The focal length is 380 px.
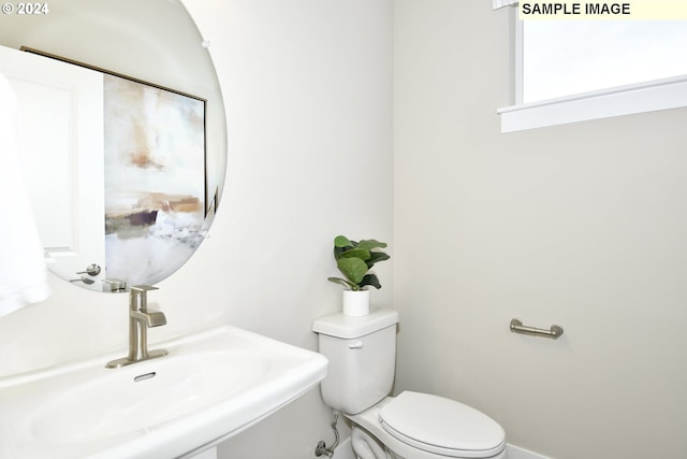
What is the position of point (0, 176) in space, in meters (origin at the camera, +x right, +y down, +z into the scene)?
(-0.53, -0.08, 0.60)

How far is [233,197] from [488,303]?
1180 mm

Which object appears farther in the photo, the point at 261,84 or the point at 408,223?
the point at 408,223

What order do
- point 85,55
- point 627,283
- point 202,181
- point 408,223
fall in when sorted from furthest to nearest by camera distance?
point 408,223, point 627,283, point 202,181, point 85,55

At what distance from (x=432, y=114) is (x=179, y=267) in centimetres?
135

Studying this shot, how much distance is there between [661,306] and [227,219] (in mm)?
1511

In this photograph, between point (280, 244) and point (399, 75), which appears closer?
point (280, 244)

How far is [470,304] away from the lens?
175 centimetres

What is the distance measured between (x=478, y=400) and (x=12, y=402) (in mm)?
1654

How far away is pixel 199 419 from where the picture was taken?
631 mm

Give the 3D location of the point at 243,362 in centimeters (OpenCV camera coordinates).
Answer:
(-26, 34, 98)

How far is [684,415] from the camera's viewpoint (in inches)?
51.2

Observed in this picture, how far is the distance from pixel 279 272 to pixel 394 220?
0.82 metres

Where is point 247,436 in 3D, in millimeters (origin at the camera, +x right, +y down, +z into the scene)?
(-313, 675, 1251)

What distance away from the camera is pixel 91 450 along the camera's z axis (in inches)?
21.3

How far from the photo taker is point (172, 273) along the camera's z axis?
109 centimetres

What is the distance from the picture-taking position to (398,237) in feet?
6.54

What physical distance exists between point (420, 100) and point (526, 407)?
1.47m

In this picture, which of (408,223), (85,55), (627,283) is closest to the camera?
(85,55)

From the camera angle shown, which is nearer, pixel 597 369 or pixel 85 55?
pixel 85 55

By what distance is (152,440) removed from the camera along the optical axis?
1.87 feet

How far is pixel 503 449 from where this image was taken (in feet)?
4.08

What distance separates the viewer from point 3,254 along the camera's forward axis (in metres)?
0.60
